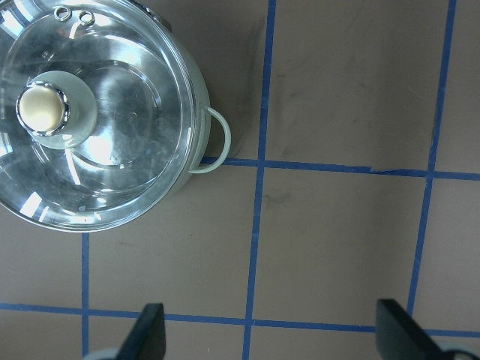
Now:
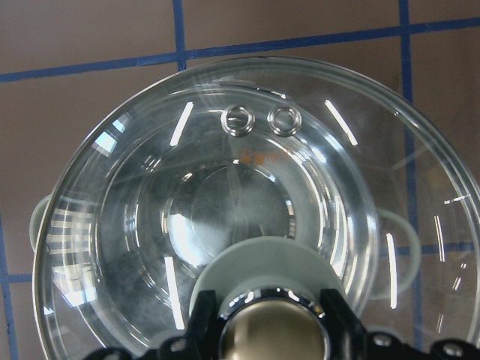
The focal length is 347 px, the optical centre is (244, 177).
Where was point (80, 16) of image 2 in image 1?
out of view
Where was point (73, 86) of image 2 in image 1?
out of view
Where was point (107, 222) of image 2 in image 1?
out of view
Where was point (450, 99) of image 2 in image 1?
[295, 44]
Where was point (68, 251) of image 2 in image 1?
out of view
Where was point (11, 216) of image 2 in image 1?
out of view
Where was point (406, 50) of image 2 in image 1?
out of view
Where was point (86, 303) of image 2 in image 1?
out of view
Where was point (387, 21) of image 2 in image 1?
out of view
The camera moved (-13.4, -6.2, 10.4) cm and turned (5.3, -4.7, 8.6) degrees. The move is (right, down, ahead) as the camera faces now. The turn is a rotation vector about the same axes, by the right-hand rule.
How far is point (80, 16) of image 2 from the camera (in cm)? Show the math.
In image 1: out of view, so can't triangulate
Estimated depth ~ 38.4 cm
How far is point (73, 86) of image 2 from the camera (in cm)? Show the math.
In image 1: out of view, so can't triangulate
Estimated depth ~ 39.1 cm
